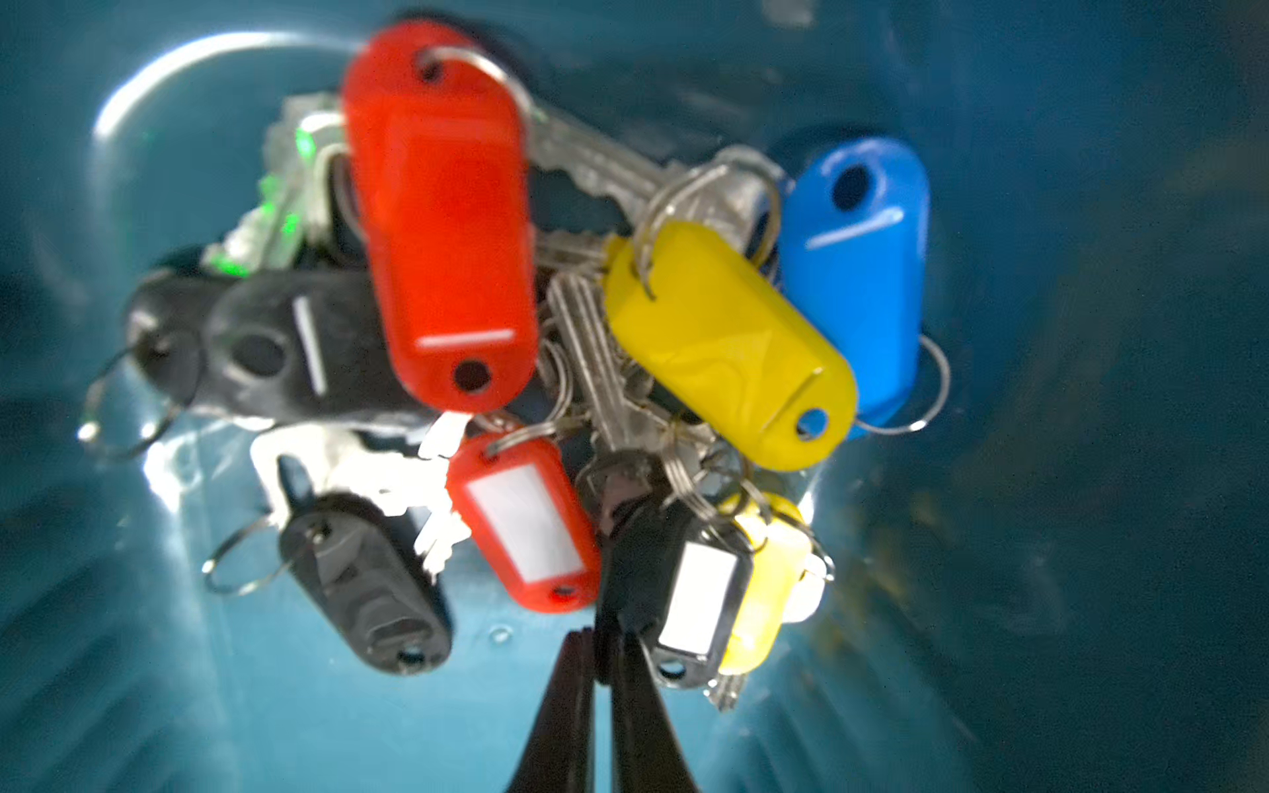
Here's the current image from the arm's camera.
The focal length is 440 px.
Q1. If a sideways scanning beam hits the tag at [856, 207] after the red fob at [433, 122], is it travelling toward the right or left?
A1. right

Q2. Zoomed in at the top of this image and scrolling down, which of the tag at [856, 207] or the yellow-tagged key at [720, 337] comes into view first?
A2. the tag

Q3. If a person has spotted the red fob at [433, 122], is looking leftward in the picture the right advice for finding the tag at [856, 207]?
A3. no

